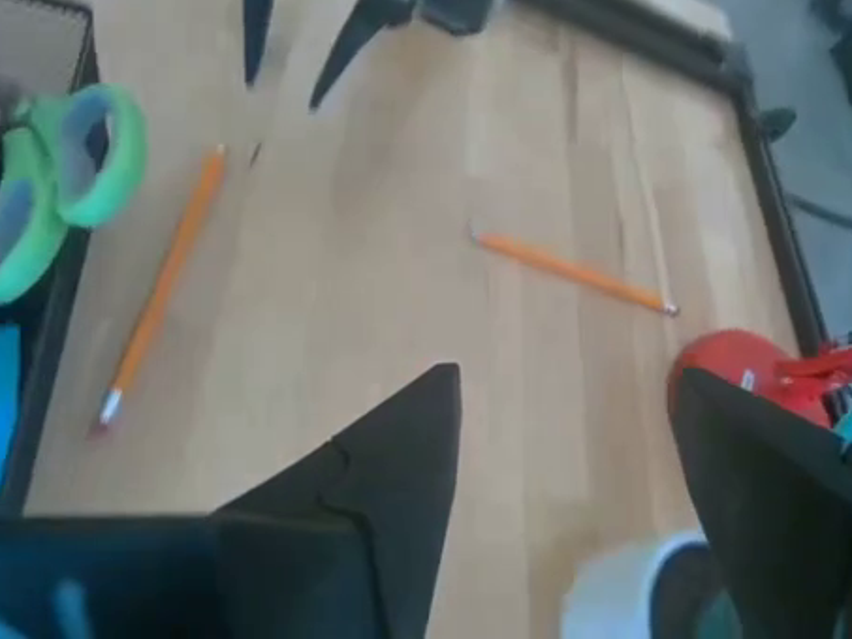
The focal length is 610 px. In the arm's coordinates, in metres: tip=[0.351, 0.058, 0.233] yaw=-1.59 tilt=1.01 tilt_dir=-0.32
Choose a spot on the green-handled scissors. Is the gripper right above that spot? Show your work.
Green-handled scissors: at (63, 190)
Going straight down, the gripper lands at: (320, 590)
Error right in the image ≈ -0.119 m
Error up in the image ≈ 0.085 m
Image right, in the arm's axes = (cos(yaw), sin(yaw)) = (cos(-1.59), sin(-1.59)) = (-0.019, -1.000)
Image up, in the arm's axes = (-sin(yaw), cos(yaw)) = (1.000, -0.019)
Move = error right × image right + error up × image up = -0.119 × (-0.019, -1.000) + 0.085 × (1.000, -0.019) = (0.087, 0.117) m
New position = tip + move = (0.351, 0.058) + (0.087, 0.117) = (0.438, 0.175) m
Length of the move = √(0.087² + 0.117²) = 0.146 m
Lined up (within 0.02 m)? 0.146 ≥ 0.02, so no
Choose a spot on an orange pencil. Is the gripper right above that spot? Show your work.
Orange pencil: at (213, 166)
Going straight down, the gripper lands at: (320, 590)
Error right in the image ≈ -0.105 m
Error up in the image ≈ 0.231 m
Image right, in the arm's axes = (cos(yaw), sin(yaw)) = (cos(-1.59), sin(-1.59)) = (-0.019, -1.000)
Image up, in the arm's axes = (-sin(yaw), cos(yaw)) = (1.000, -0.019)
Move = error right × image right + error up × image up = -0.105 × (-0.019, -1.000) + 0.231 × (1.000, -0.019) = (0.233, 0.101) m
New position = tip + move = (0.351, 0.058) + (0.233, 0.101) = (0.584, 0.159) m
Length of the move = √(0.233² + 0.101²) = 0.254 m
Lined up (within 0.02 m)? 0.254 ≥ 0.02, so no
